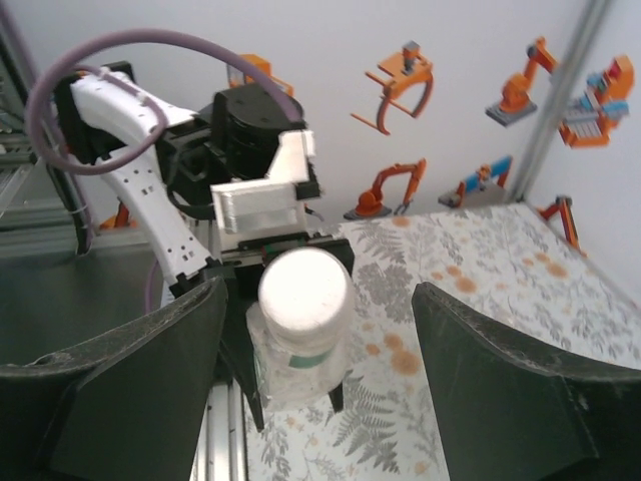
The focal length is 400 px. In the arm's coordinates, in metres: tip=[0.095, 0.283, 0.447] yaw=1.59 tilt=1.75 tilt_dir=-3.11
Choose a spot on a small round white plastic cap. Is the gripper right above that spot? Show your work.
Small round white plastic cap: at (305, 290)
Where the gripper would land: (317, 313)
Error right in the image ≈ -0.005 m
Error up in the image ≈ 0.010 m
Image right, in the arm's axes = (cos(yaw), sin(yaw)) = (cos(1.59), sin(1.59)) = (-0.019, 1.000)
Image up, in the arm's axes = (-sin(yaw), cos(yaw)) = (-1.000, -0.019)
Move = error right · image right + error up · image up = -0.005 · (-0.019, 1.000) + 0.010 · (-1.000, -0.019) = (-0.010, -0.005) m
New position = tip + move = (0.095, 0.283) + (-0.010, -0.005) = (0.085, 0.278) m
Distance to move = √((-0.010)² + (-0.005)²) = 0.011 m
Lined up (within 0.02 m)? 0.011 < 0.02, so yes
